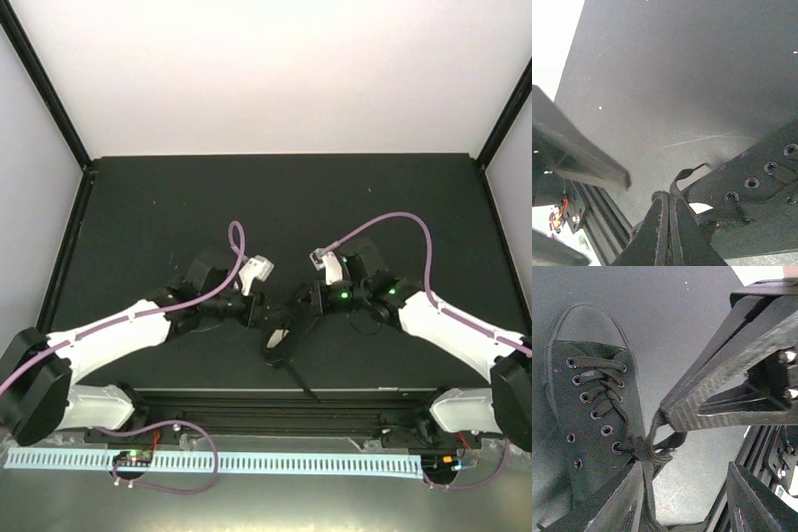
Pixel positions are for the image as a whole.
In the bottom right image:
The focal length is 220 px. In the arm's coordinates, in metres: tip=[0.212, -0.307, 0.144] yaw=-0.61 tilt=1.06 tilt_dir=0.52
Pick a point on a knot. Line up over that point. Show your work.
Knot: pixel (638, 449)
Going straight down, the gripper lands at: (592, 490)
Error right in the image ≈ 0.009 m
Error up in the image ≈ 0.026 m
Image right, in the arm's axes = (cos(yaw), sin(yaw)) = (cos(-0.61), sin(-0.61)) = (0.820, -0.573)
Image up, in the arm's axes = (-sin(yaw), cos(yaw)) = (0.573, 0.820)
Move = error right * image right + error up * image up = 0.009 * (0.820, -0.573) + 0.026 * (0.573, 0.820) = (0.022, 0.016) m
Target = tip + move = (0.212, -0.307) + (0.022, 0.016) = (0.234, -0.291) m
Length of the move = sqrt(0.022^2 + 0.016^2) = 0.027 m
Lined up before moving (within 0.02 m)? 0.027 >= 0.02, so no
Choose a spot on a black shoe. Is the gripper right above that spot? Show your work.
Black shoe: pixel (588, 410)
Going straight down, the gripper lands at: (592, 490)
Error right in the image ≈ -0.027 m
Error up in the image ≈ 0.056 m
Image right, in the arm's axes = (cos(yaw), sin(yaw)) = (cos(-0.61), sin(-0.61)) = (0.820, -0.573)
Image up, in the arm's axes = (-sin(yaw), cos(yaw)) = (0.573, 0.820)
Move = error right * image right + error up * image up = -0.027 * (0.820, -0.573) + 0.056 * (0.573, 0.820) = (0.010, 0.061) m
Target = tip + move = (0.212, -0.307) + (0.010, 0.061) = (0.222, -0.246) m
Length of the move = sqrt(0.010^2 + 0.061^2) = 0.062 m
Lined up (within 0.02 m)? 0.062 >= 0.02, so no
